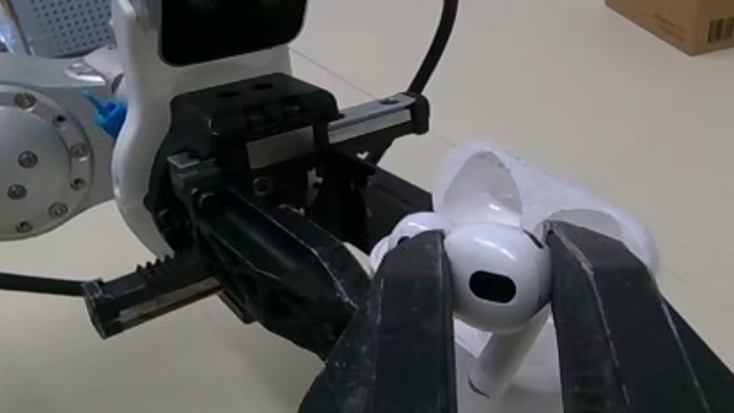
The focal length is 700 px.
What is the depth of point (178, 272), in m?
0.190
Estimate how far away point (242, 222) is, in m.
0.159
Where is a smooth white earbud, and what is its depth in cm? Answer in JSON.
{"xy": [502, 270], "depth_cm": 9.3}
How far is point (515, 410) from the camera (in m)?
0.116
